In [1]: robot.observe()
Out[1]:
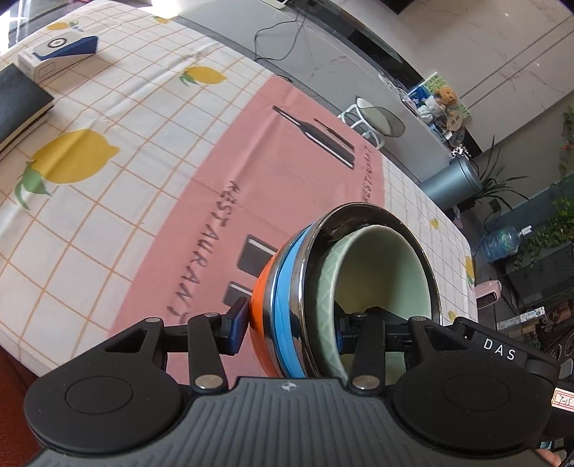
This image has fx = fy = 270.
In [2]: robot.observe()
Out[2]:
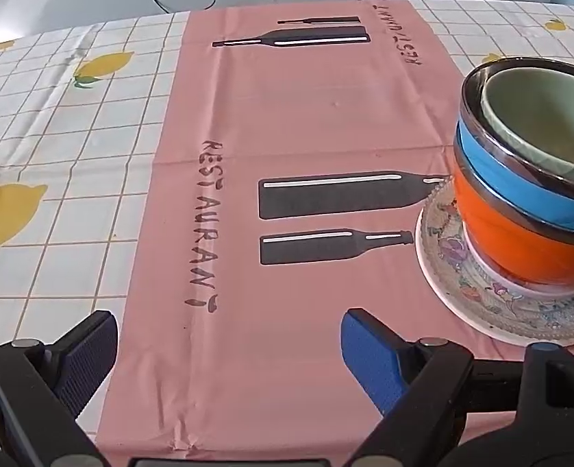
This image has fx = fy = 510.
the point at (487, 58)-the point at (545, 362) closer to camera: point at (545, 362)
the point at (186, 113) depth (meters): 0.45
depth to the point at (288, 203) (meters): 0.36
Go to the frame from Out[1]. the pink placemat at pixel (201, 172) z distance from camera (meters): 0.28
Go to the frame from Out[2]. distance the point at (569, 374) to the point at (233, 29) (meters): 0.57
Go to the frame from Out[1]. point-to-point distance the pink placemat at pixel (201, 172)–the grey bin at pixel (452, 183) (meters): 1.61
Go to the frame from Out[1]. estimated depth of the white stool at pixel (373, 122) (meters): 1.20
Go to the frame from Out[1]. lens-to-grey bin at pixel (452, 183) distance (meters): 1.41
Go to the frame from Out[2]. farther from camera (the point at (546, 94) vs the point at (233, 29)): point at (233, 29)
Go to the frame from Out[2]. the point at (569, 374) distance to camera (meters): 0.09
